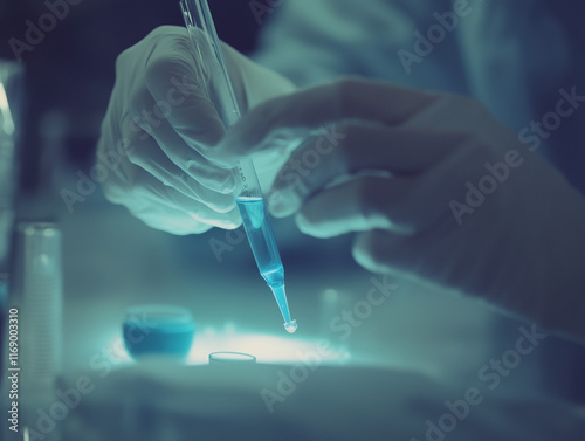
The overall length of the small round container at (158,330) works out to 1.4 inches.
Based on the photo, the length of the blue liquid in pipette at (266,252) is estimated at 2.5 inches.
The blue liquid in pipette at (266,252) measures 0.4 inches across.
